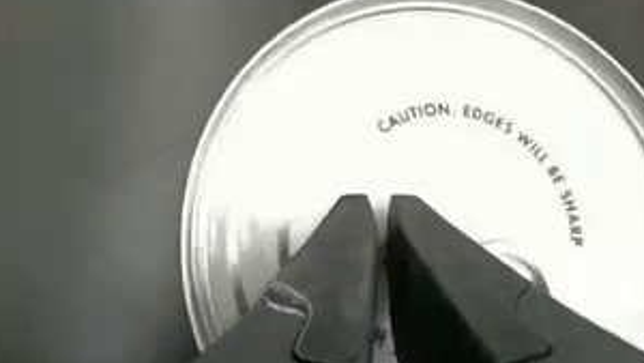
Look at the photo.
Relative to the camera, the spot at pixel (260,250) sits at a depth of 13.7 cm.
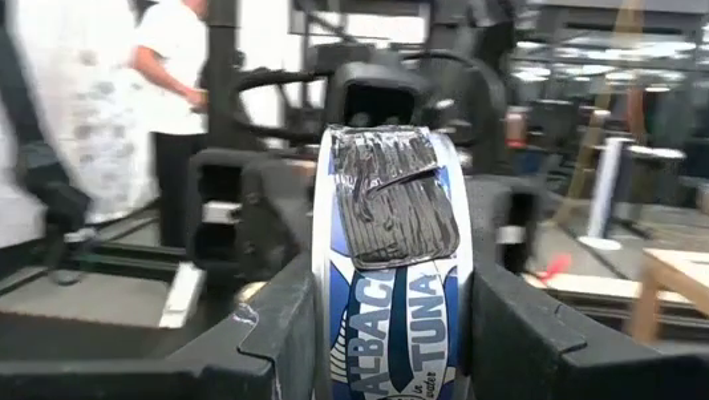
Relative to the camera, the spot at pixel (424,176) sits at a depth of 9.7 cm.
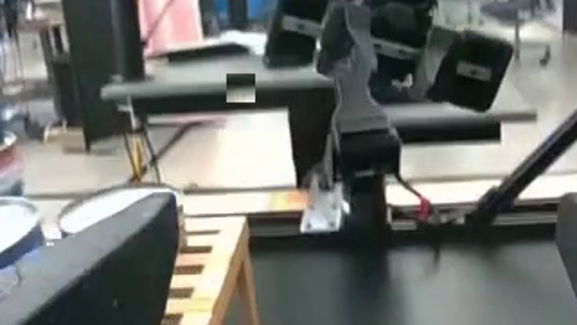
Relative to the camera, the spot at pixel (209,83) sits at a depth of 107.4 cm.
